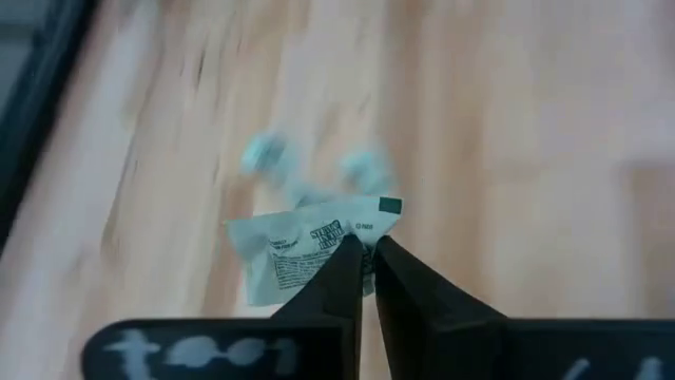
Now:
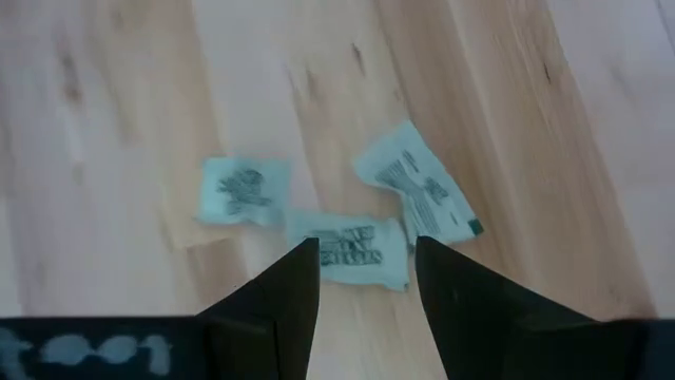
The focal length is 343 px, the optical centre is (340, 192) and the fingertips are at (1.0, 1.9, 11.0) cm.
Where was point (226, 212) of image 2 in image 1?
[254, 167]
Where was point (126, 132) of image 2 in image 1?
[216, 108]
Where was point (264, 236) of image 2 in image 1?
[270, 187]
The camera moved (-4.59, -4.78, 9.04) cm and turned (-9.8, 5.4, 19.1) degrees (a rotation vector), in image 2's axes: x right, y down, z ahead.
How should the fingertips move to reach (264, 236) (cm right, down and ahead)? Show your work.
In image 1: (270, 187)
Lens distortion: small
Without the rotation = (270, 187) rotated by (9.8, -5.4, -19.1) degrees = (227, 158)
Parallax in y = 158 - 236 = -78 px
Pixels from centre = 158 - 192 = -34 px
Depth = (focal length · move down - pixels from centre · move ahead) / parallax = (343 · (-4.78) - (-34) · 9.04) / (-78) = (-1639.54 - (-307.36)) / (-78) = -1332.18 / (-78) = 17.1 cm
Right of the camera = (x - centre x) · depth / focal length = (264 - 340) · 17.1 / 343 = -3.8 cm
Down from the camera = (y - centre y) · depth / focal length = (236 - 192) · 17.1 / 343 = 2.2 cm
From the fingertips = (right, down, depth) - fingertips = (-3.8, 2.2, 17.1) - (1.0, 1.9, 11.0) = (-4.8, 0.3, 6.1) cm
If I closed now, would that point be between the fingertips? no
